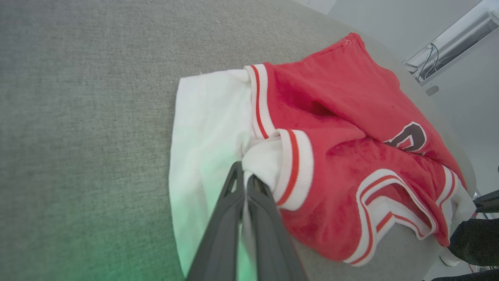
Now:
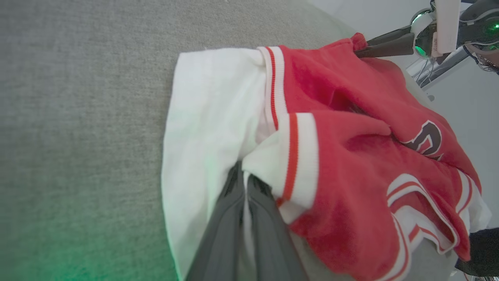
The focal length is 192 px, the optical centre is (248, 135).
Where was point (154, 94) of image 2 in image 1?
[160, 113]
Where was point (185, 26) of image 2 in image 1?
[183, 53]
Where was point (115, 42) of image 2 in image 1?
[128, 73]
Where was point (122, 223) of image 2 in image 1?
[142, 212]
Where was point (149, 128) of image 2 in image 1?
[158, 141]
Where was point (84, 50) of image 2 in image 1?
[105, 82]
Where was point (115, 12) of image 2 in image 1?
[126, 47]
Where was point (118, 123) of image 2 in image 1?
[135, 138]
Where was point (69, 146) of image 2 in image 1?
[101, 158]
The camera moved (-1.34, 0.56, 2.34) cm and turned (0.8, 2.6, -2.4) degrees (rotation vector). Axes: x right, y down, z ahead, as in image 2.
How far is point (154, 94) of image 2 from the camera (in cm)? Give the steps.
In image 1: (160, 113)
Lens distortion: small
With the camera's turn undone = (160, 113) rotated by (-0.8, -2.6, 2.4) degrees = (150, 111)
Shift in y = 111 - 94 = 17 px
Pixels from centre = 111 - 135 = -24 px
Depth = (focal length × move down - pixels from centre × move ahead) / shift = (192 × 0.56 - (-24) × 2.34) / 17 = (107.52 - (-56.16)) / 17 = 163.68 / 17 = 9.6 cm
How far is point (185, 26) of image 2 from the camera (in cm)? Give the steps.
In image 1: (183, 53)
Lens distortion: small
With the camera's turn undone = (183, 53) rotated by (-0.8, -2.6, 2.4) degrees = (177, 52)
Shift in y = 52 - 26 = 26 px
Pixels from centre = 52 - 135 = -83 px
Depth = (focal length × move down - pixels from centre × move ahead) / shift = (192 × 0.56 - (-83) × 2.34) / 26 = (107.52 - (-194.22)) / 26 = 301.74 / 26 = 11.6 cm
